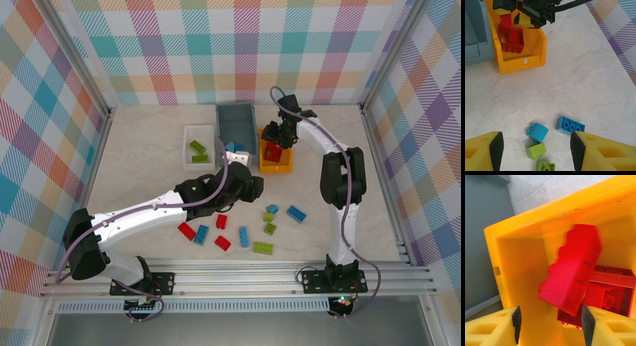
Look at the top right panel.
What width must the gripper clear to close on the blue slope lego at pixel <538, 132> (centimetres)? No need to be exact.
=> 4
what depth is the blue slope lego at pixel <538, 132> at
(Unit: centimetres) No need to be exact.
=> 29
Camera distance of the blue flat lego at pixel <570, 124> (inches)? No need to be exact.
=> 13
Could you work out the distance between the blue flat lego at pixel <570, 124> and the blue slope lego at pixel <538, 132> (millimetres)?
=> 87
